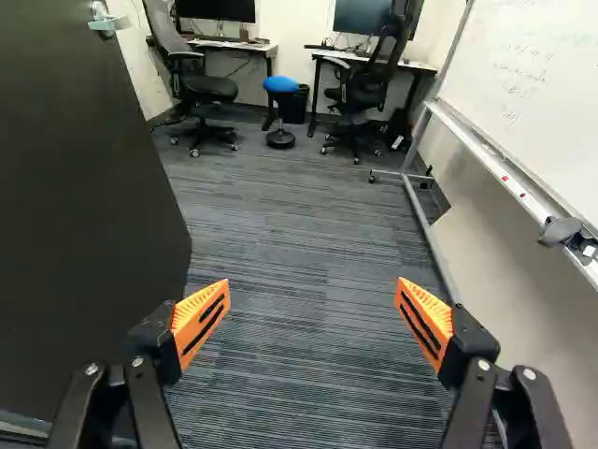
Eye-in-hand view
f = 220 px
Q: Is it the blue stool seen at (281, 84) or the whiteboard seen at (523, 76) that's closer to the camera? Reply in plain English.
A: Comparing the blue stool seen at (281, 84) with the whiteboard seen at (523, 76), the nearer to the camera is the whiteboard.
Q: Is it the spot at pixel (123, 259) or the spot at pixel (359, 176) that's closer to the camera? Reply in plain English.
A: Comparing the spot at pixel (123, 259) with the spot at pixel (359, 176), the nearer to the camera is the spot at pixel (123, 259).
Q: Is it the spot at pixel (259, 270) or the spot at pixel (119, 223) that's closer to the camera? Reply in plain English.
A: Comparing the spot at pixel (259, 270) with the spot at pixel (119, 223), the nearer to the camera is the spot at pixel (119, 223).
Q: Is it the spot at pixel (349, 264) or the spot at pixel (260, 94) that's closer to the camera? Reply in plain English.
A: Comparing the spot at pixel (349, 264) with the spot at pixel (260, 94), the nearer to the camera is the spot at pixel (349, 264).
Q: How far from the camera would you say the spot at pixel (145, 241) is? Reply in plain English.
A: From the lens, the spot at pixel (145, 241) is about 0.70 m away.
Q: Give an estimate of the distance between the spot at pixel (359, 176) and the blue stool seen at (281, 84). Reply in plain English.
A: Between the spot at pixel (359, 176) and the blue stool seen at (281, 84), the distance is 1.04 m.
